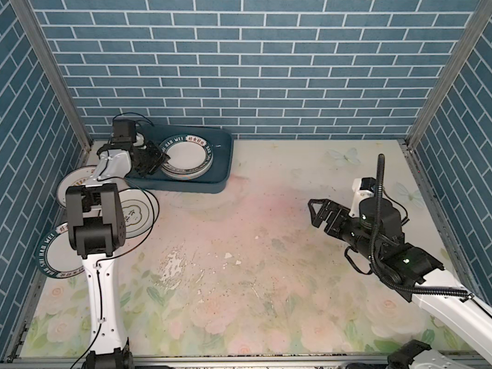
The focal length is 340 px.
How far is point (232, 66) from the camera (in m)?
1.054
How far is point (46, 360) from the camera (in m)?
0.799
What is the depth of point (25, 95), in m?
0.942
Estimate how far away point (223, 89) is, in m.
1.115
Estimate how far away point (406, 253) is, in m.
0.594
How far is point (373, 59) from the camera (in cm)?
103.3
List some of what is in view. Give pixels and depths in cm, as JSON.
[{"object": "teal plastic bin", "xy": [220, 137], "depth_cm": 120.3}]
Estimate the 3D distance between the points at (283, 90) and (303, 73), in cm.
8.8
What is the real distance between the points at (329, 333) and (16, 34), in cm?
110.5
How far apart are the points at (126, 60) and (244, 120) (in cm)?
44.0
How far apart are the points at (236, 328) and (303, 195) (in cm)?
46.4
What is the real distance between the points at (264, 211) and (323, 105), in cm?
41.8
